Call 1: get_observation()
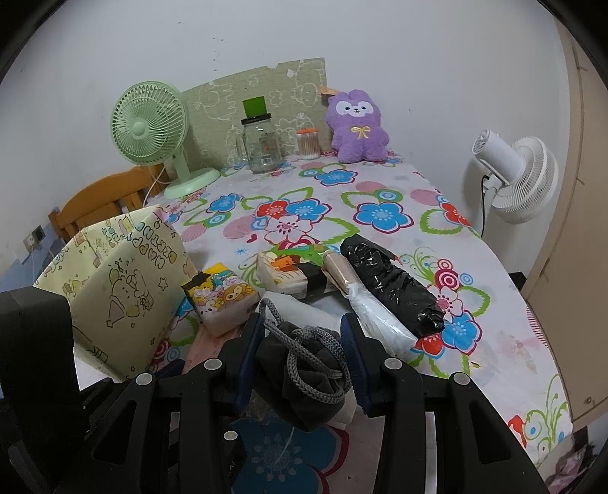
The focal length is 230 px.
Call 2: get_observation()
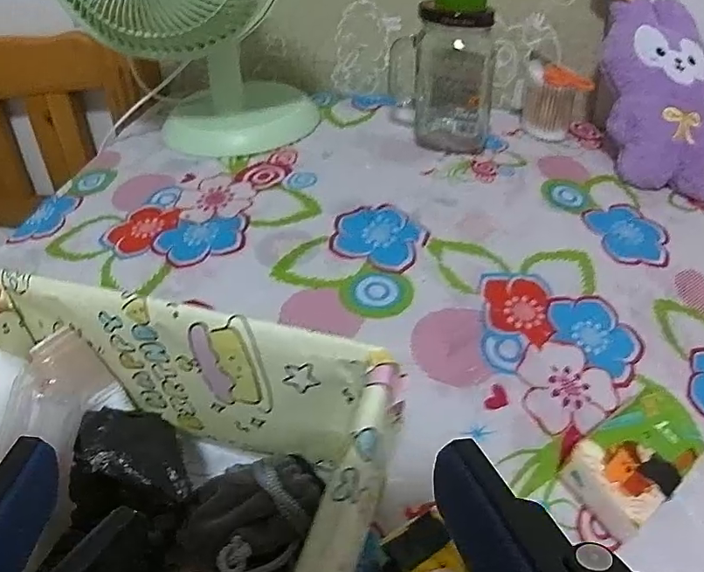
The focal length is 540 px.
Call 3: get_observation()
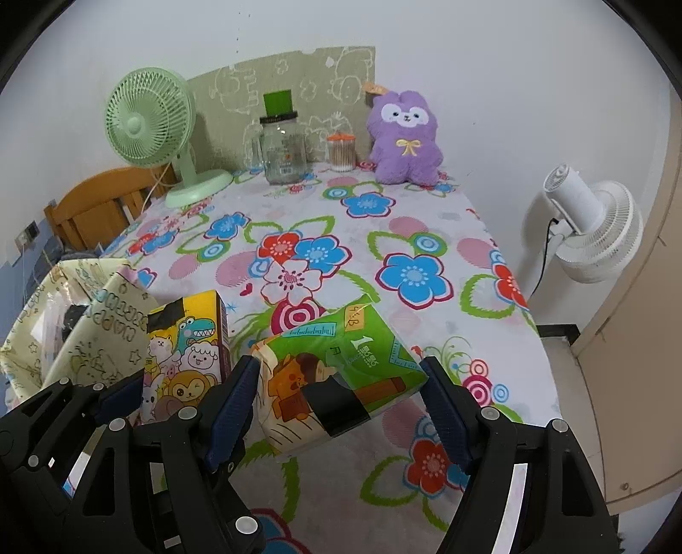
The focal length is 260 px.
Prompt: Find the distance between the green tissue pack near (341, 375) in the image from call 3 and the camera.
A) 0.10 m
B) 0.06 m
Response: A)

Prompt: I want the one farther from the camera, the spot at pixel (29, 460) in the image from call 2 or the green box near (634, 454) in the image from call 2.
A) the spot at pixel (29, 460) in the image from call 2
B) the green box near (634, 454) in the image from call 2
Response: B)

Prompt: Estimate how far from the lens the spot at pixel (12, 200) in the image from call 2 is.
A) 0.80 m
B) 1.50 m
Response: A)

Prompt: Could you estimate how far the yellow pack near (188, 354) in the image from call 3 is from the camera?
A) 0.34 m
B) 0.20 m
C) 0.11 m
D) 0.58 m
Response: C)

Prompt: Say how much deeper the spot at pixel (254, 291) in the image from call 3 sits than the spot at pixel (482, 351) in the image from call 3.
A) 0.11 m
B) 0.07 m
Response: B)

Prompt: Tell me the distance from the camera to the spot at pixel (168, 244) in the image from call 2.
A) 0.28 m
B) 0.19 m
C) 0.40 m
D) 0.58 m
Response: C)

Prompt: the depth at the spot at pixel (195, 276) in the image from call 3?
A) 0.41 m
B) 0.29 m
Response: B)

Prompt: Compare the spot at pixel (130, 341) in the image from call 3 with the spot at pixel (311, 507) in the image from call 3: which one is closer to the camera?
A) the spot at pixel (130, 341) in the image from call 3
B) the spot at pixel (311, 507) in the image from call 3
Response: B)

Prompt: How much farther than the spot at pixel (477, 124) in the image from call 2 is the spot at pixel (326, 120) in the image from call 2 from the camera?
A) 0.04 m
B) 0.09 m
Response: B)

